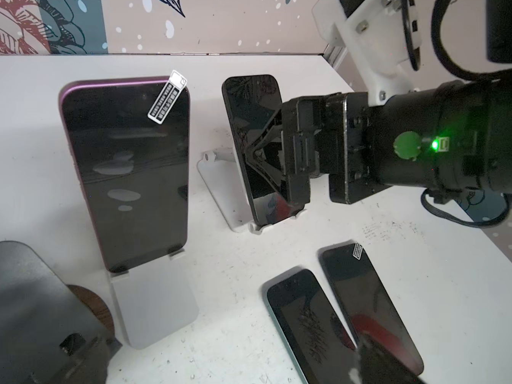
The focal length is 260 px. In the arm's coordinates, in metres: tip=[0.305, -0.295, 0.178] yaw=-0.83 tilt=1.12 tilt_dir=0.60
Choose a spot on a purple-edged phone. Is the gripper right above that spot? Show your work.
Purple-edged phone: at (127, 175)
Going straight down, the gripper lands at: (174, 380)
Error right in the picture ≈ -0.057 m
Error up in the picture ≈ 0.098 m
Picture right, in the arm's axes = (cos(yaw), sin(yaw)) = (cos(-0.83), sin(-0.83)) = (0.675, -0.738)
Picture up, in the arm's axes = (-sin(yaw), cos(yaw)) = (0.738, 0.675)
Move = error right · picture right + error up · picture up = -0.057 · (0.675, -0.738) + 0.098 · (0.738, 0.675) = (0.034, 0.108) m
Target = tip + move = (0.305, -0.295) + (0.034, 0.108) = (0.339, -0.187) m
Distance to move = √(0.034² + 0.108²) = 0.113 m
Lined up (within 0.02 m)? 0.113 ≥ 0.02, so no
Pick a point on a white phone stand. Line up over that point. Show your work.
White phone stand: at (219, 187)
Going straight down, the gripper lands at: (174, 380)
Error right in the picture ≈ 0.034 m
Error up in the picture ≈ 0.202 m
Picture right, in the arm's axes = (cos(yaw), sin(yaw)) = (cos(-0.83), sin(-0.83)) = (0.675, -0.738)
Picture up, in the arm's axes = (-sin(yaw), cos(yaw)) = (0.738, 0.675)
Move = error right · picture right + error up · picture up = 0.034 · (0.675, -0.738) + 0.202 · (0.738, 0.675) = (0.172, 0.111) m
Target = tip + move = (0.305, -0.295) + (0.172, 0.111) = (0.477, -0.184) m
Distance to move = √(0.172² + 0.111²) = 0.205 m
Lined up before the move (within 0.02 m)? 0.205 ≥ 0.02, so no
